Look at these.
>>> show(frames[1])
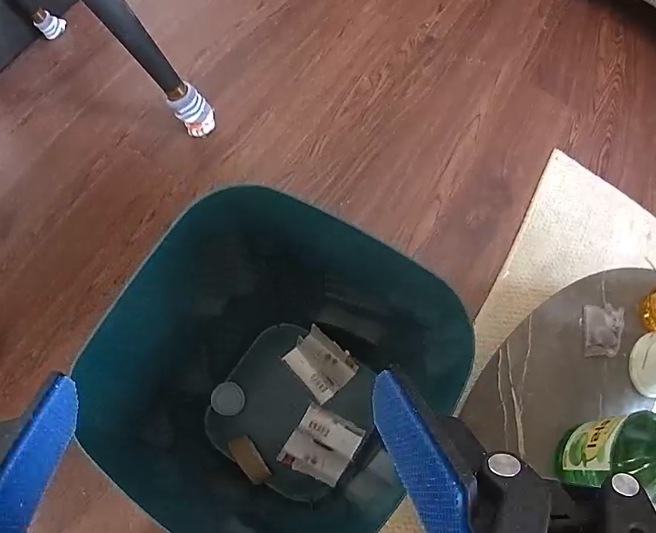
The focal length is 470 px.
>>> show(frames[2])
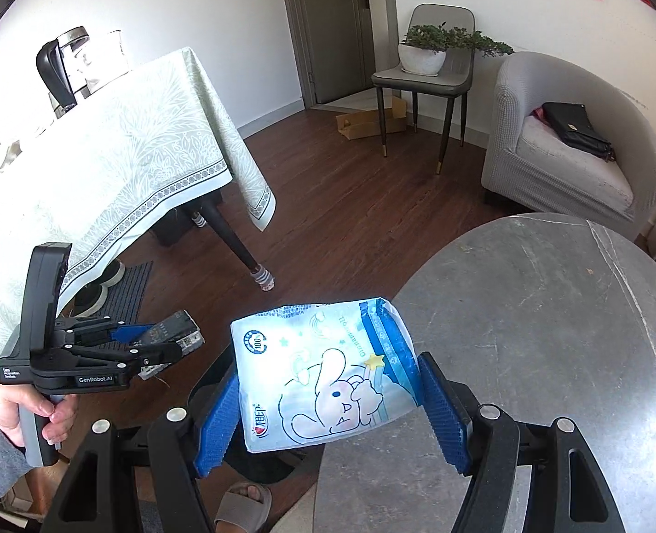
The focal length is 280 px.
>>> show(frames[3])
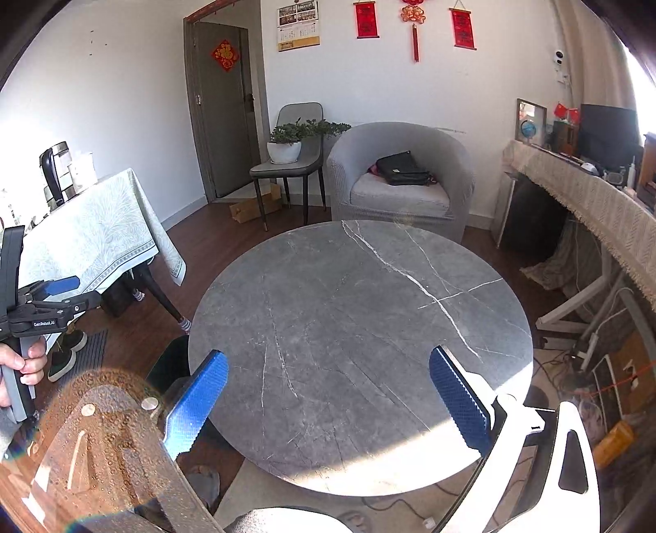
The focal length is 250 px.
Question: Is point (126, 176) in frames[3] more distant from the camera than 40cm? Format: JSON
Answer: {"result": true}

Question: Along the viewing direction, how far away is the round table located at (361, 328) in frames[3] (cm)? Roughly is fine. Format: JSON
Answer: {"result_cm": 30}

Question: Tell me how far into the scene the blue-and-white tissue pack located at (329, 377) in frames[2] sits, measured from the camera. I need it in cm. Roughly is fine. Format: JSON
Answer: {"result_cm": 10}

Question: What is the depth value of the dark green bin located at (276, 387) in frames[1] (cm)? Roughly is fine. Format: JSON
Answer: {"result_cm": 54}

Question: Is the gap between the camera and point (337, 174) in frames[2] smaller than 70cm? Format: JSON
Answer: {"result": false}

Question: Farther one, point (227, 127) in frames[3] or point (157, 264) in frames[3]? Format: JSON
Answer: {"result": "point (227, 127) in frames[3]"}

